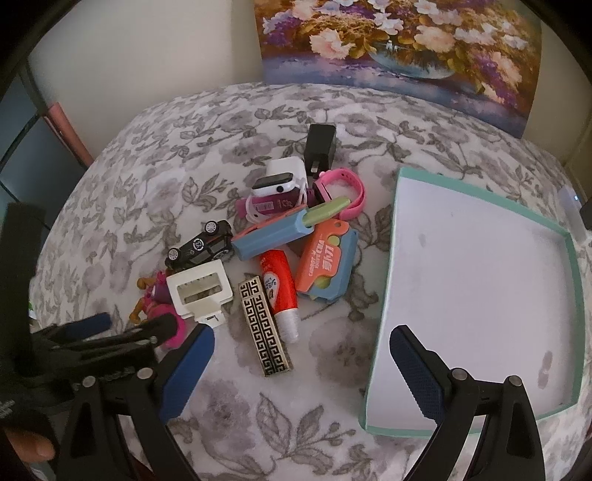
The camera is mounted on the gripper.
**Question:** Hey, which is nearer the camera, point (269, 184) or point (389, 187)?
A: point (389, 187) B: point (269, 184)
**Answer:** B

**Question:** Need depth of the black toy car @ (200, 246) from the camera.
A: 19.2 cm B: 38.3 cm
**Answer:** A

**Question:** how about the patterned gold bar @ (263, 326), is it farther than 7 cm from the camera
A: No B: Yes
**Answer:** B

**Question:** Please tell me the depth of point (458, 364) as seen from the camera.
A: 66.1 cm B: 14.3 cm C: 30.8 cm
**Answer:** B

**Question:** Can you tell if point (272, 314) is more than 7 cm away from the camera?
A: Yes B: No
**Answer:** A

**Question:** Depth check: which is nearer the camera, point (195, 249) or point (162, 219)?
A: point (195, 249) B: point (162, 219)
**Answer:** A

**Question:** So how far away from us is point (185, 314) in this picture?
A: 32.0 cm B: 16.9 cm C: 60.8 cm
**Answer:** B

